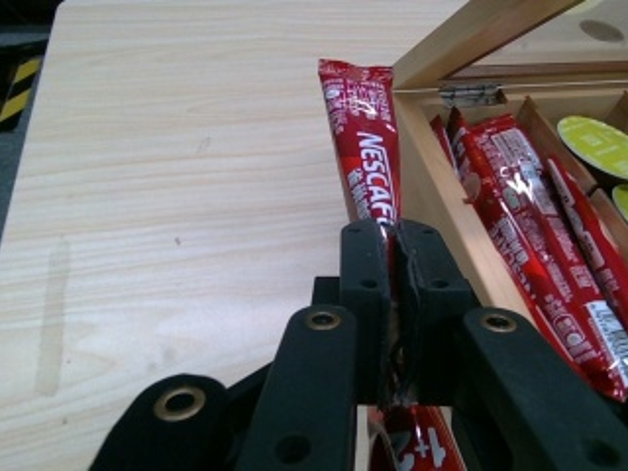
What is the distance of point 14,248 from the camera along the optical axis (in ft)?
0.795

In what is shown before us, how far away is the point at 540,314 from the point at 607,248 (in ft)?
0.153

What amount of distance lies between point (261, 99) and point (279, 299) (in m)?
0.174

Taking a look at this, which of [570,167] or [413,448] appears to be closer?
[413,448]

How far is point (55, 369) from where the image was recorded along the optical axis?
0.205 m

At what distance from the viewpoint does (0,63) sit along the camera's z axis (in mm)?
1259

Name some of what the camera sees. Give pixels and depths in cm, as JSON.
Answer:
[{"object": "stick", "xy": [362, 128], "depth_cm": 13.0}, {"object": "box wall", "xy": [446, 197], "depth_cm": 18.1}]

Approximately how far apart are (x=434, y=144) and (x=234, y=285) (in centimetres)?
12.8

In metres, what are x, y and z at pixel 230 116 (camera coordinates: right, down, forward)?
(-0.060, -0.087, 0.318)

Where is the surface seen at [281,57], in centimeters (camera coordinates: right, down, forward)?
(-2.7, -15.3, 36.9)

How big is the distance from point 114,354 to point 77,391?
0.021 meters

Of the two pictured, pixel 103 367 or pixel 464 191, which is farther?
pixel 103 367

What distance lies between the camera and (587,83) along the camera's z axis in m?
0.237

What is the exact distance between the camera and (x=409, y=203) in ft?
0.721

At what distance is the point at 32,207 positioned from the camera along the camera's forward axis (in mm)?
259

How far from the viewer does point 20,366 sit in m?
0.205

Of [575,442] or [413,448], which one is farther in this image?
[413,448]

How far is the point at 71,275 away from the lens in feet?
0.768
